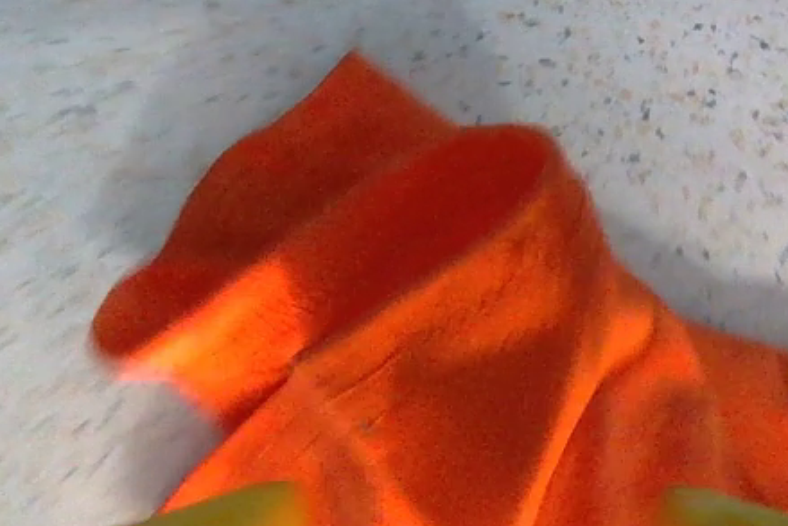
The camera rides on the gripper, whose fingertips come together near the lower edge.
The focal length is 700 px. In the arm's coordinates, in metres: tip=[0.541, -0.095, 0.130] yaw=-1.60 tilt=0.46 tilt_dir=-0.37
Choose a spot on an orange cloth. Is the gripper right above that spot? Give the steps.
Orange cloth: at (388, 293)
Spot straight below the gripper: (427, 392)
Offset right in the picture ≈ -0.010 m
Offset up in the picture ≈ 0.024 m
Picture right, in the arm's axes = (cos(yaw), sin(yaw)) = (cos(-1.60), sin(-1.60)) = (-0.029, -1.000)
Picture up, in the arm's axes = (-sin(yaw), cos(yaw)) = (1.000, -0.029)
Move = offset right × picture right + offset up × picture up = -0.010 × (-0.029, -1.000) + 0.024 × (1.000, -0.029) = (0.024, 0.009) m
Goal = tip + move = (0.541, -0.095) + (0.024, 0.009) = (0.565, -0.086) m
Length of the move = √(0.024² + 0.009²) = 0.026 m
Lined up (within 0.02 m)? 0.026 ≥ 0.02, so no
